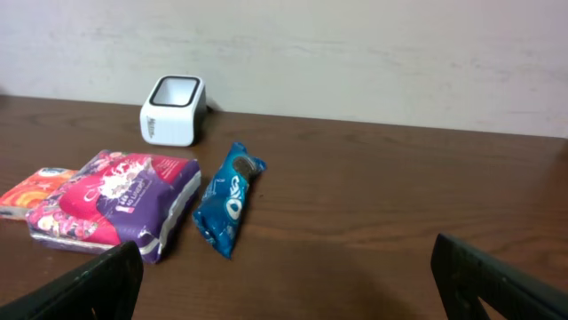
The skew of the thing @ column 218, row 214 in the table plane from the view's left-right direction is 81°.
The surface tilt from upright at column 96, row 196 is 86°.
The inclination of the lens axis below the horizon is 32°.
